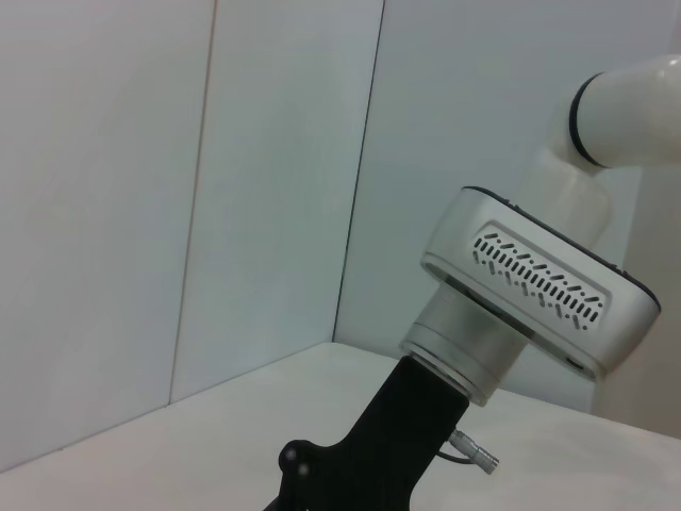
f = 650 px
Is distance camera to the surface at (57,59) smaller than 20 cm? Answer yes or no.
No

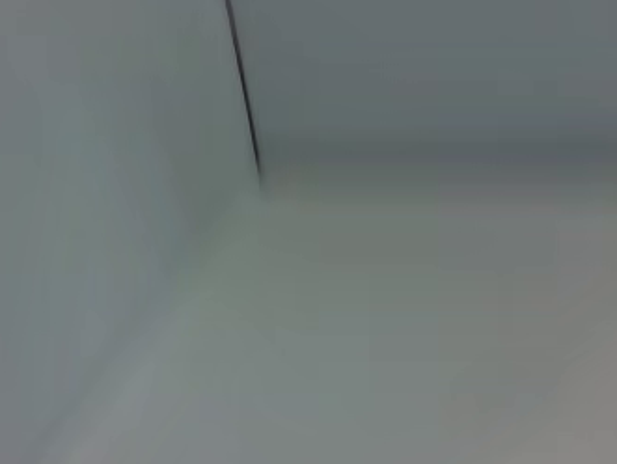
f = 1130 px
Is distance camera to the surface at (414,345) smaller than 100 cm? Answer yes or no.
Yes

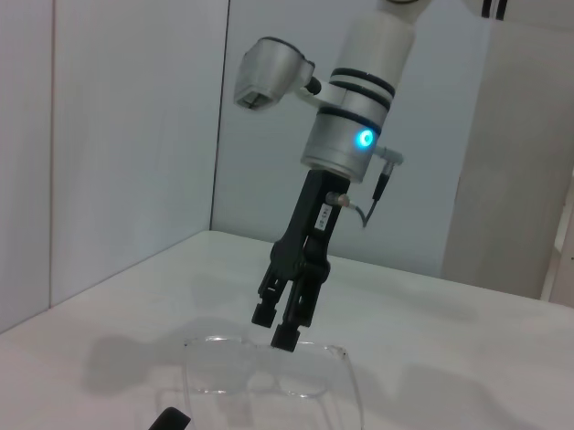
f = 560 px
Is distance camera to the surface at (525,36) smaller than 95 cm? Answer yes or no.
No

